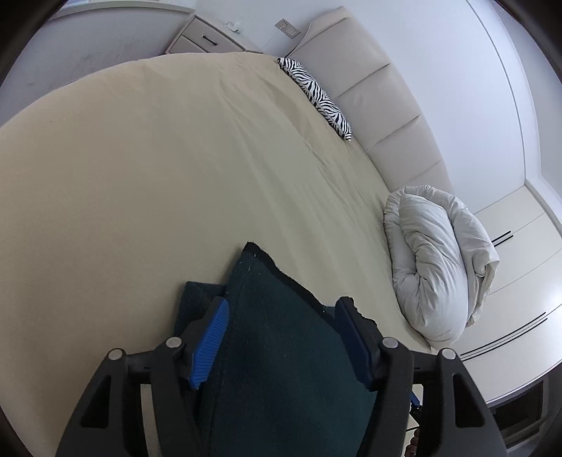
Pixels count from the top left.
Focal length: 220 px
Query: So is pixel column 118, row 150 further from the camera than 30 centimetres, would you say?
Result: No
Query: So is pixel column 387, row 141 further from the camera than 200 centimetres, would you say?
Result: No
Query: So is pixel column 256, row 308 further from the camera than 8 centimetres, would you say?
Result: Yes
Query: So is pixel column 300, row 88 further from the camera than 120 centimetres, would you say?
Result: No
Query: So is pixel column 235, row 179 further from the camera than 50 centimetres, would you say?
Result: No
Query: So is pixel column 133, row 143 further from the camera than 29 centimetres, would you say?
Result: No
